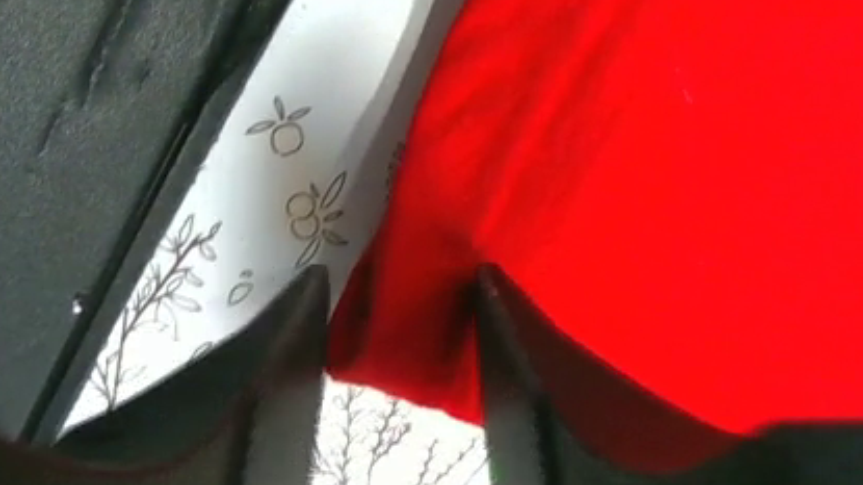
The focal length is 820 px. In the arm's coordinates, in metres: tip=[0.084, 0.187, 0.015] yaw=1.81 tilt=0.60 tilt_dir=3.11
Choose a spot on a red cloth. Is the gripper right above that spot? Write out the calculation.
Red cloth: pixel (745, 109)
Going straight down, the gripper lands at: (398, 280)
Error right in the picture ≈ 0.061 m
Error up in the picture ≈ 0.030 m
Picture right, in the arm's axes = (cos(yaw), sin(yaw)) = (cos(1.81), sin(1.81)) = (-0.237, 0.972)
Picture up, in the arm's axes = (-sin(yaw), cos(yaw)) = (-0.972, -0.237)
Move = error right · picture right + error up · picture up = 0.061 · (-0.237, 0.972) + 0.030 · (-0.972, -0.237) = (-0.044, 0.052) m
Goal = tip + move = (0.084, 0.187) + (-0.044, 0.052) = (0.040, 0.239) m
Length of the move = √((-0.044)² + 0.052²) = 0.068 m
Lined up (within 0.02 m)? 0.068 ≥ 0.02, so no
